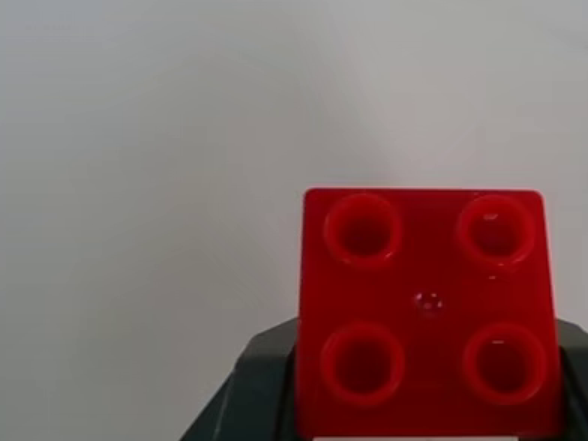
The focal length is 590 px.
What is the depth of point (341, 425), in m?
0.07
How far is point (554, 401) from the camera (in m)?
0.07
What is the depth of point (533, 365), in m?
0.07
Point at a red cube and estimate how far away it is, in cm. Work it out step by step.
Location: (428, 333)
Opposite edges: (300, 313), (552, 313)
Size in the image = 552 - 300 = 252 px
Real size: about 3.1 cm
Distance = focal length * real size / size in the image = 590 * 3.1 / 252 = 7.3 cm
